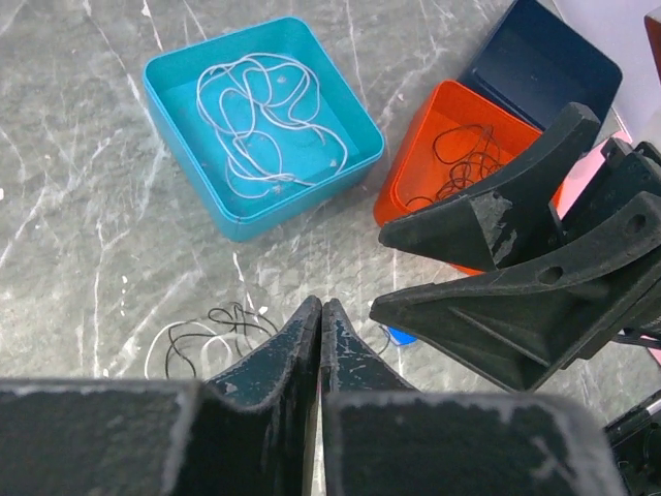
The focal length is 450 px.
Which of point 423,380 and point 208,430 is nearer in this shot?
point 208,430

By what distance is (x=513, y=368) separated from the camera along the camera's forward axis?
0.653ft

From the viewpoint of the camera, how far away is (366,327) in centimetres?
45.6

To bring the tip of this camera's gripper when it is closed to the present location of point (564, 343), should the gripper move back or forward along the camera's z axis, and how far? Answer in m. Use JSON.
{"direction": "forward", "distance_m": 0.031}

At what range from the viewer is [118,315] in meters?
0.400

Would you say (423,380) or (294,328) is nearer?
(294,328)

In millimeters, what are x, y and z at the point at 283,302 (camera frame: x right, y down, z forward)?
(-46, 53, 442)

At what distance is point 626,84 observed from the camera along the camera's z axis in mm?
682

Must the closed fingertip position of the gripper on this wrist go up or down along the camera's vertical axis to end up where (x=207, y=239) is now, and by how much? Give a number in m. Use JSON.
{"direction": "up", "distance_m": 0.027}

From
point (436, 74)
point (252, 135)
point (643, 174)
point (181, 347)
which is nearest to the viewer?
point (643, 174)

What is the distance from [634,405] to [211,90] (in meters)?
0.605

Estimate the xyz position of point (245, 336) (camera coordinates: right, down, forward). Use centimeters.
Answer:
(-8.0, 8.3, 42.3)

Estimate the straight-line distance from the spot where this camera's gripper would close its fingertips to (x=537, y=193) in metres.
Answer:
0.140

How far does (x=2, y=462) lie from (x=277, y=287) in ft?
1.363

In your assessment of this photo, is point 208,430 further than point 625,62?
No

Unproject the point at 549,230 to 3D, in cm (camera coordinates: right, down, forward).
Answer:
(11.5, -0.9, 22.9)

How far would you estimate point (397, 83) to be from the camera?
56.1 centimetres

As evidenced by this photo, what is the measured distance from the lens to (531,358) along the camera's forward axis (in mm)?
189

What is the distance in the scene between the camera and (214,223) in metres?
0.447

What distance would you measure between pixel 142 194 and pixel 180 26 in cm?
20.9

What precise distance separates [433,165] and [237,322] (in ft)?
0.957

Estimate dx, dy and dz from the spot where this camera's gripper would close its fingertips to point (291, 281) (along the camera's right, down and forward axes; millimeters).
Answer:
(-36, 15, 301)

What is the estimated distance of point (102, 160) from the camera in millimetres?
438

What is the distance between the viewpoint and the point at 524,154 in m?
0.227

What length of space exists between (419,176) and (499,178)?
300 mm

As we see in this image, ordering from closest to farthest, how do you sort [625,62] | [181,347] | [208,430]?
[208,430]
[181,347]
[625,62]

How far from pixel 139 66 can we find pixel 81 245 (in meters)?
0.203
